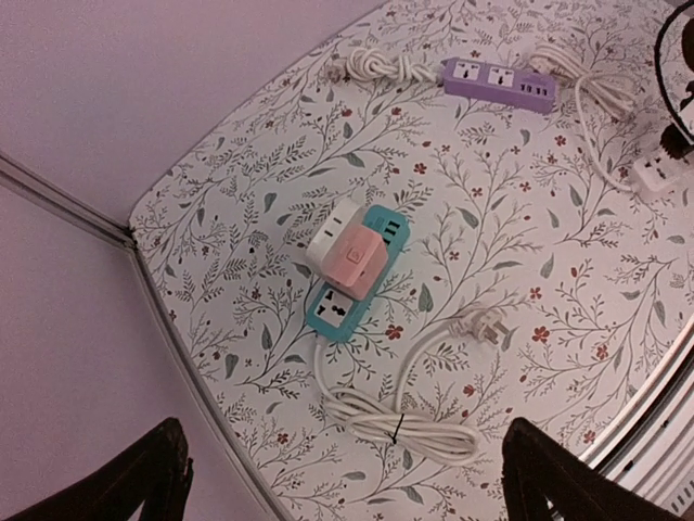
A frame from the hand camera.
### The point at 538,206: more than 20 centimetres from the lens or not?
yes

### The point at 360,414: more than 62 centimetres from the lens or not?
no

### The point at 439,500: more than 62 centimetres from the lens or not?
no

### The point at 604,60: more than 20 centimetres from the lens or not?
yes

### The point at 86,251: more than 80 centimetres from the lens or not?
no

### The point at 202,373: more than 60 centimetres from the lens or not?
no

